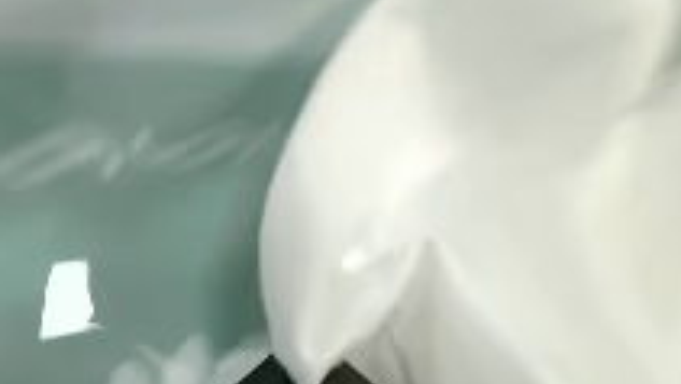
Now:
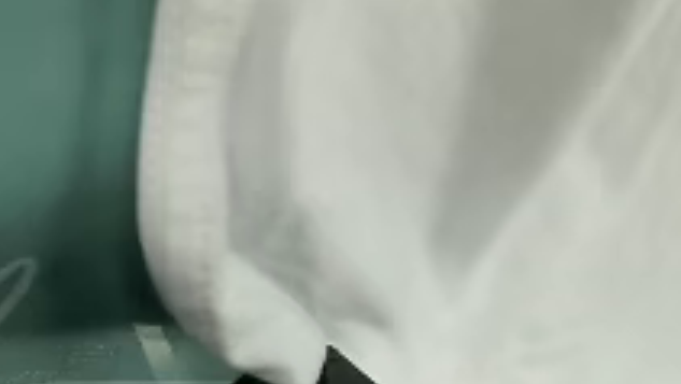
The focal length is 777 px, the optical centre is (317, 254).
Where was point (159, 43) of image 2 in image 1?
out of view
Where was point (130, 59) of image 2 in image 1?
out of view
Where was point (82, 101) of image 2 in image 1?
out of view
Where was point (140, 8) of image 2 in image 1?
out of view
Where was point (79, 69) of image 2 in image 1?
out of view
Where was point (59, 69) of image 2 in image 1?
out of view
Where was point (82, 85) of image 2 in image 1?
out of view
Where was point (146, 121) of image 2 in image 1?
out of view
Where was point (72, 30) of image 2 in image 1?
out of view
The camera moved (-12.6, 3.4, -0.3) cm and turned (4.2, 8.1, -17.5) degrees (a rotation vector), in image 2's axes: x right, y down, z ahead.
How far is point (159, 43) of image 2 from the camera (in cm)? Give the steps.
Match in image 1: out of view, so can't triangulate
Estimated depth ≈ 11.6 cm
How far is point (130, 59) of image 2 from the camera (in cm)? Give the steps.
Match in image 1: out of view, so can't triangulate
Estimated depth ≈ 11.5 cm
